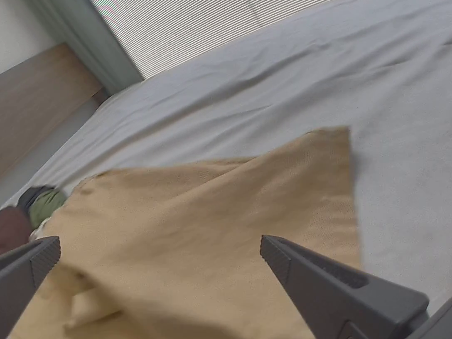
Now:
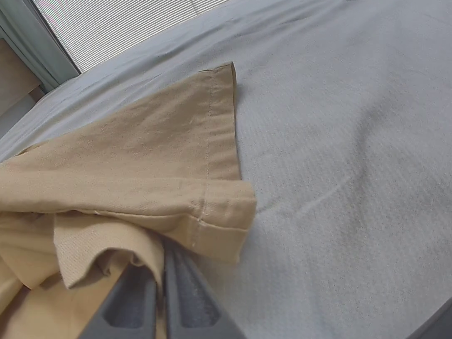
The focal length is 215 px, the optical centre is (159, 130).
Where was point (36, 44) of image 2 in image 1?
[98, 48]
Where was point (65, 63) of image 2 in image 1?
[127, 67]
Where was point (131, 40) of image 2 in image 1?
[195, 46]
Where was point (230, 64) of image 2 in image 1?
[346, 129]
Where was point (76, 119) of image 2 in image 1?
[157, 147]
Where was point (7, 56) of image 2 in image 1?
[69, 60]
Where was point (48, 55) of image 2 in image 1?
[110, 59]
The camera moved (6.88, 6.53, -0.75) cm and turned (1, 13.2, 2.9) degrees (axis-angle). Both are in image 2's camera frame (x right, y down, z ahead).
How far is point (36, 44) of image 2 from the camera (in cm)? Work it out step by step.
In image 1: (98, 48)
Lens distortion: too large to triangulate
Depth ≈ 108.9 cm
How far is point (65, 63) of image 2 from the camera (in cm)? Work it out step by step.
In image 1: (127, 67)
Lens distortion: too large to triangulate
Depth ≈ 117.9 cm
